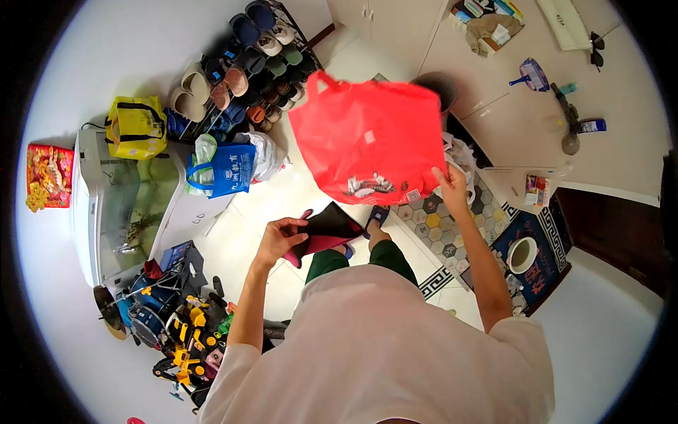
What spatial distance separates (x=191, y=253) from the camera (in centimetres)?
170.6

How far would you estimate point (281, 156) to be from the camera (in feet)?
4.533

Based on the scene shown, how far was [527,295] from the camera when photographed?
124.9 cm

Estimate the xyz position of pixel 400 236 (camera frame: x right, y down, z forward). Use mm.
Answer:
(349, 203, 1411)

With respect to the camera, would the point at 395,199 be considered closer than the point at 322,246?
Yes

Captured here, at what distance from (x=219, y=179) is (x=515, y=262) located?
1.961 m

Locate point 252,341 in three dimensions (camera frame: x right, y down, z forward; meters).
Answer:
(-0.187, 0.267, 0.335)

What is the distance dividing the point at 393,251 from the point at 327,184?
0.383 m

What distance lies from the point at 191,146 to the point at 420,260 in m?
1.601

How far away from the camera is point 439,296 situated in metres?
1.405

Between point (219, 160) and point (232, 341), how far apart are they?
2.965 feet

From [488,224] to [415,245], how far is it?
1.893ft

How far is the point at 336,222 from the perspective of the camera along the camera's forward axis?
0.604m

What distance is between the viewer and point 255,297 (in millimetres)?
373

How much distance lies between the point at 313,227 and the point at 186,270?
2.016 m

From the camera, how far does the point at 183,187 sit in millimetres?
848

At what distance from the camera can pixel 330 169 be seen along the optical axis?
0.449 meters

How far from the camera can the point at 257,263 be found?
15.24 inches

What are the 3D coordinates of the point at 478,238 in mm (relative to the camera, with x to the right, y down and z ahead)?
(265, 67, 379)
